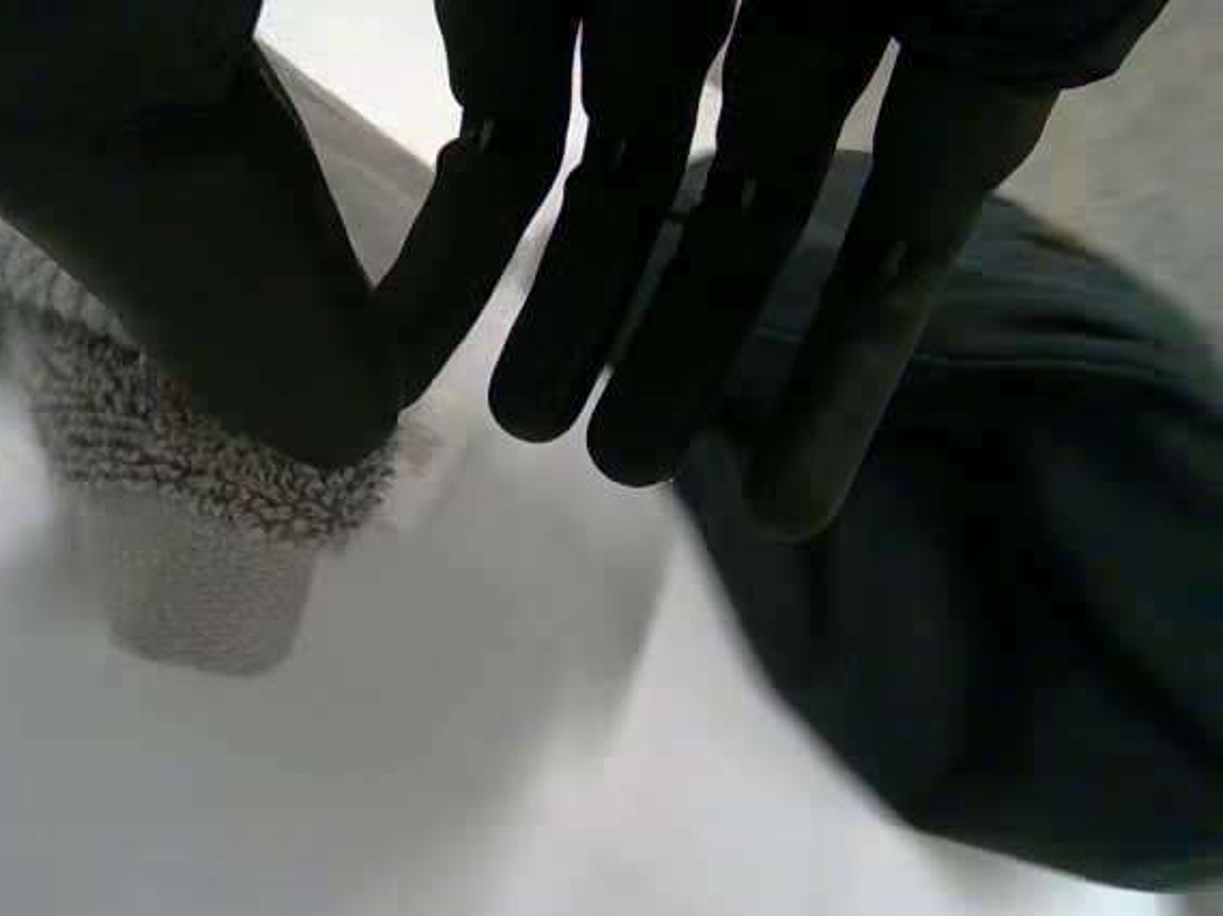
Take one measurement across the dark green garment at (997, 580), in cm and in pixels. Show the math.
Actual size ≈ 13.2 cm
Edges: (885, 803), (1144, 289)
Size in pixels = √((1144 − 885)² + (803 − 289)²) = 576 px
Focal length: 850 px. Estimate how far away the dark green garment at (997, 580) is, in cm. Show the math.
Distance from the camera = focal length × actual size / size in pixels = 850 × 13.2 / 576 = 19.5 cm
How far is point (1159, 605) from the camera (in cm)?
15.9
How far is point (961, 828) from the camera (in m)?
0.20
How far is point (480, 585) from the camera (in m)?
0.19
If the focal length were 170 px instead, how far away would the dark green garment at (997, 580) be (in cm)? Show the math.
Distance from the camera = focal length × actual size / size in pixels = 170 × 13.2 / 576 = 3.9 cm
